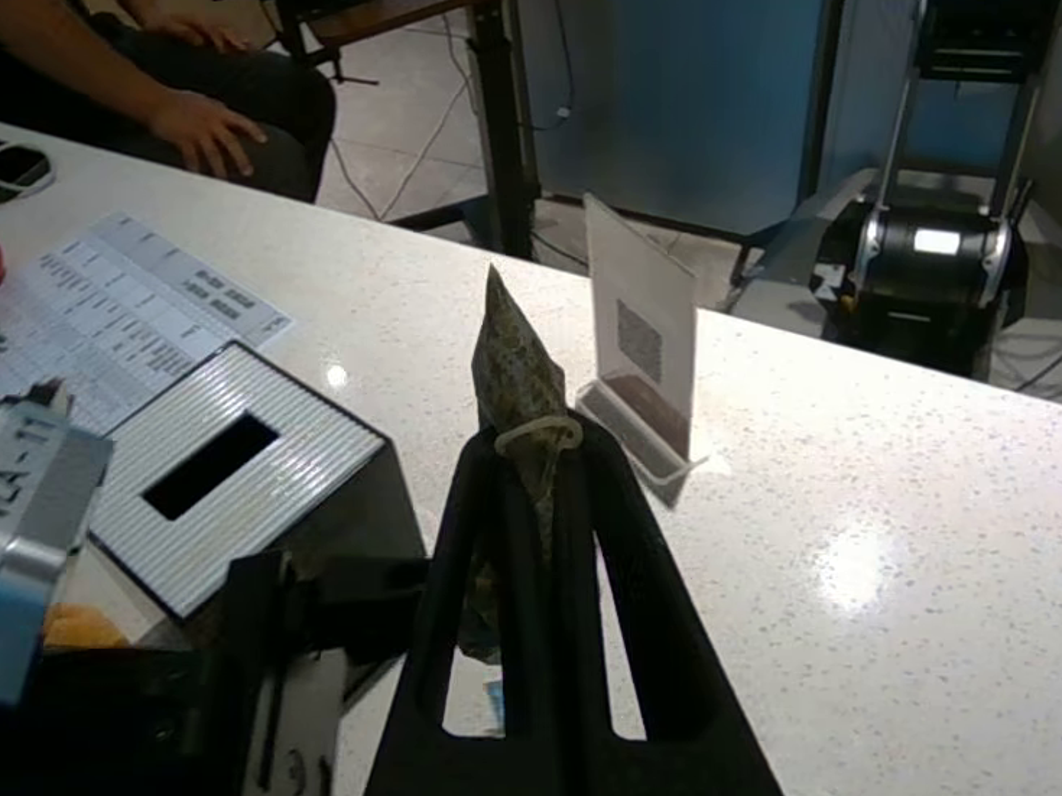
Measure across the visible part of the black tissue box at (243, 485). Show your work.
Actual size: about 14.2 cm
Edges: (100, 545), (376, 430)
Size in pixels = sqrt((376 - 100)^2 + (545 - 430)^2) = 299 px
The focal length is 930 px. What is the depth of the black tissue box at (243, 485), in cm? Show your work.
Distance = focal length * actual size / size in pixels = 930 * 14.2 / 299 = 44.2 cm
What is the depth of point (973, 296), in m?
1.305
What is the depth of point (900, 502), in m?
0.565
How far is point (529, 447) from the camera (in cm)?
12.2
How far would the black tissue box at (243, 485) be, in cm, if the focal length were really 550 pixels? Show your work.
Distance = focal length * actual size / size in pixels = 550 * 14.2 / 299 = 26.1 cm
